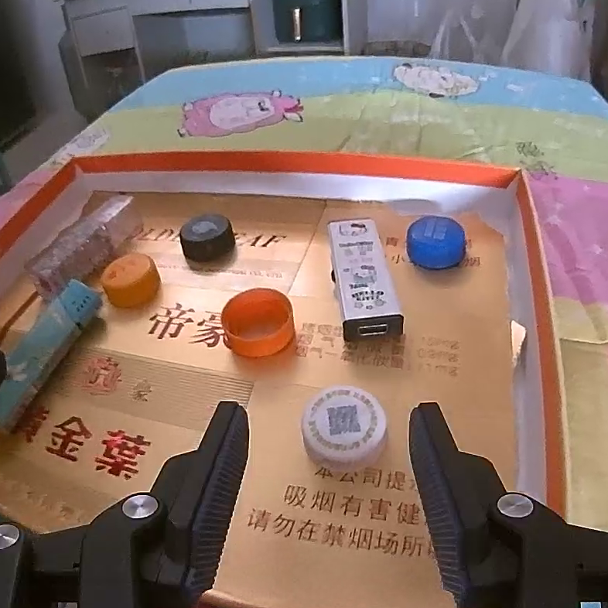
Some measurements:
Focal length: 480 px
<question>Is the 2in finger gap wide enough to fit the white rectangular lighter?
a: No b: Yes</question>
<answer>b</answer>
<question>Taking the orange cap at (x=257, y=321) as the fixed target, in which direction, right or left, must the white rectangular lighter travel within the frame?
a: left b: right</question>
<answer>a</answer>
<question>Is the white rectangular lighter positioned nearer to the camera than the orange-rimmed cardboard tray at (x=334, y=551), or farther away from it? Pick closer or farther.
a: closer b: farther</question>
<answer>b</answer>
